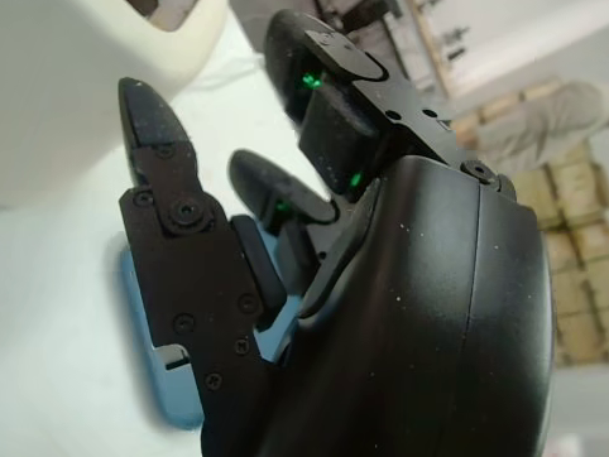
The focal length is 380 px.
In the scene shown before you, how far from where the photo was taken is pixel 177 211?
0.081 meters

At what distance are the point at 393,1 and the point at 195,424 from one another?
376.7 centimetres

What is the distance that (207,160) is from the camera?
1.363ft

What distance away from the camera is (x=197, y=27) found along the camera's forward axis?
178 mm

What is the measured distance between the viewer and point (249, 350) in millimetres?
72

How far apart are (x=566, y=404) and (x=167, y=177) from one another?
416.3 cm

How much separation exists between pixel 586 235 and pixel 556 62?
128.9 centimetres

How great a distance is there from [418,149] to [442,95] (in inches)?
140.20

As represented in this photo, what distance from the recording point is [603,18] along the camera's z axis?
2.777 m

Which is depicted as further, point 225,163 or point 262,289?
point 225,163

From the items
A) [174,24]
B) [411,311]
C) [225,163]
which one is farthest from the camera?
[225,163]

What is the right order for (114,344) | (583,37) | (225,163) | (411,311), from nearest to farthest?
(411,311)
(114,344)
(225,163)
(583,37)

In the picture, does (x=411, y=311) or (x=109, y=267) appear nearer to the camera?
(x=411, y=311)

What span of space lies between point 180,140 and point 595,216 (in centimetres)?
354.1

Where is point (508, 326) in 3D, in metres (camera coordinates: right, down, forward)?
(0.035, 0.017, 0.067)

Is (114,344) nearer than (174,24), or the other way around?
(174,24)

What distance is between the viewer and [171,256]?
7.8 centimetres

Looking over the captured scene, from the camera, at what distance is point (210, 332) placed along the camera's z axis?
0.073 meters

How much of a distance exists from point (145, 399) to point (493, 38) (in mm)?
3637

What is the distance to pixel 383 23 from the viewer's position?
3398 millimetres

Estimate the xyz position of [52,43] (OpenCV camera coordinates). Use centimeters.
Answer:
(-9.4, -6.9, 14.0)

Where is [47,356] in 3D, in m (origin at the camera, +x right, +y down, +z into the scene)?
(-0.156, 0.078, 0.218)

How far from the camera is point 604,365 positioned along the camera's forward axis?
10.128 ft
